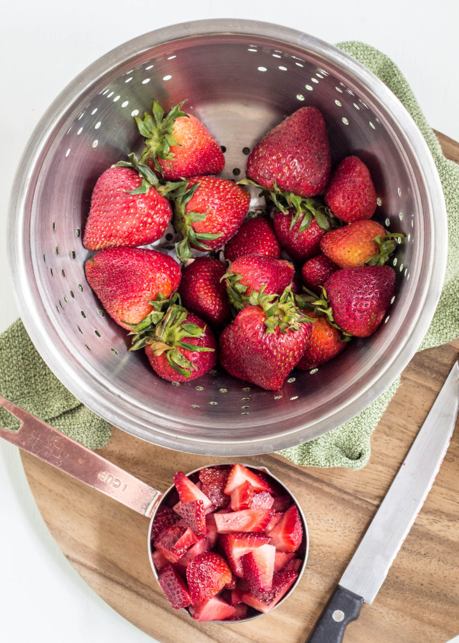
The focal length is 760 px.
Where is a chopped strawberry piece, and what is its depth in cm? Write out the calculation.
Position in the image: (243, 521)
Edge pixels: (215, 524), (270, 517)
Apparent span = √((270 − 215)² + (524 − 517)²) = 55 px
Real span ≈ 3.2 cm
Distance from the camera = focal length × real span / apparent span = 760 × 3.2 / 55 = 44.2 cm
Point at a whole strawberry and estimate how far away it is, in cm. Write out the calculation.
Position in the image: (264, 343)
Edge pixels: (232, 375), (298, 310)
Apparent span = √((298 − 232)² + (375 − 310)²) = 93 px
Real span ≈ 5.0 cm
Distance from the camera = focal length × real span / apparent span = 760 × 5.0 / 93 = 40.9 cm
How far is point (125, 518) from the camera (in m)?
0.471
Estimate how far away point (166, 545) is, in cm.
44.9
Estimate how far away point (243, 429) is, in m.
0.417
